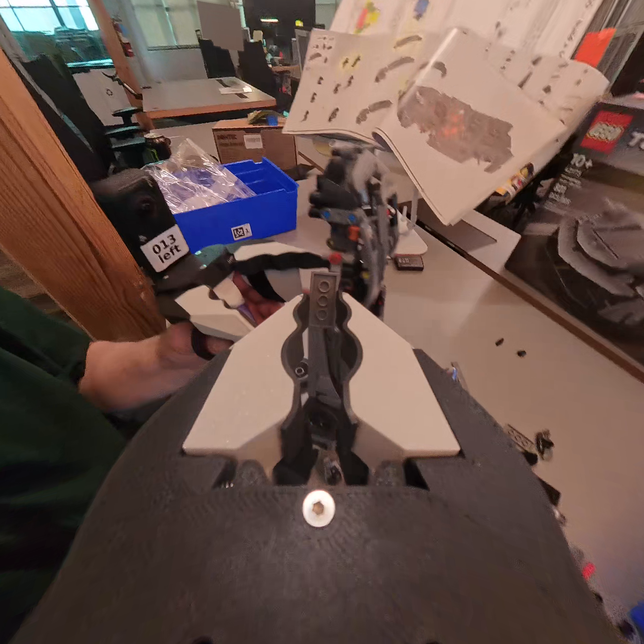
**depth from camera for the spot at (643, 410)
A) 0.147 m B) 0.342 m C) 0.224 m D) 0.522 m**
B) 0.342 m

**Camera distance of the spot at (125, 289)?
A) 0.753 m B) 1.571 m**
A) 0.753 m

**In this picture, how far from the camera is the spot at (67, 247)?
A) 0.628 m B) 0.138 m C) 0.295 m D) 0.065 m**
A) 0.628 m

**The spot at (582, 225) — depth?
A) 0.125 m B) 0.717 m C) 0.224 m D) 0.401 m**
D) 0.401 m

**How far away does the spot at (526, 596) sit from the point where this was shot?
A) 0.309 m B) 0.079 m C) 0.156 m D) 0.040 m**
D) 0.040 m

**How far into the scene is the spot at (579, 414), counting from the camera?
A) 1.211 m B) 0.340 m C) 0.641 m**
B) 0.340 m

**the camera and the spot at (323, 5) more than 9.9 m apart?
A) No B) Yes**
A) No

